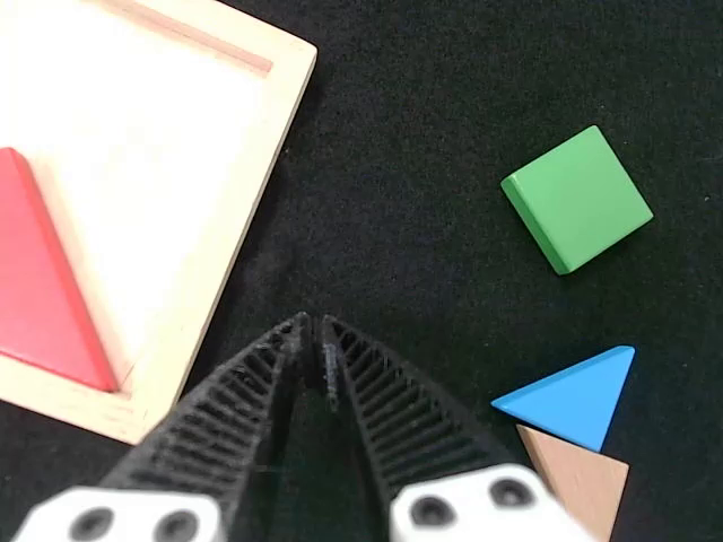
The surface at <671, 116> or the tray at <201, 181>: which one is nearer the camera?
the tray at <201, 181>
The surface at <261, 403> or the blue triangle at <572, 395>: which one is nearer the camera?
the surface at <261, 403>
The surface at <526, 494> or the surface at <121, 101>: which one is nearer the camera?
the surface at <526, 494>
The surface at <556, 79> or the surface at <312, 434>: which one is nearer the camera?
the surface at <312, 434>
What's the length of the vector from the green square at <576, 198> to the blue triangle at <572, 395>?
~61 millimetres
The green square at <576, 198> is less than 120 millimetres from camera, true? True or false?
false
